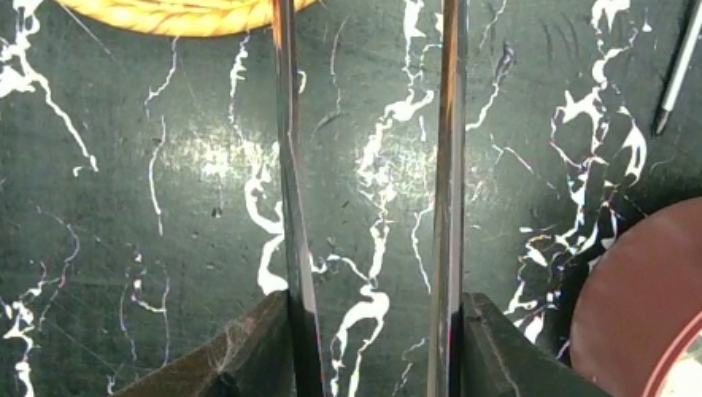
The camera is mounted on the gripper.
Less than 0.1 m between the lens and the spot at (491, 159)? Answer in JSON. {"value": false}
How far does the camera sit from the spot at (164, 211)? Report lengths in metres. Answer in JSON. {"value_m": 0.317}
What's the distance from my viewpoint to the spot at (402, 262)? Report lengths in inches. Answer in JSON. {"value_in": 13.2}
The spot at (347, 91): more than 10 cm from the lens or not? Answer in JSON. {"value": true}
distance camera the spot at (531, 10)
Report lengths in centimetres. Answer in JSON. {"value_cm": 30.1}
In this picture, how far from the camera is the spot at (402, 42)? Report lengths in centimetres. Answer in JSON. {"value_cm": 30.1}
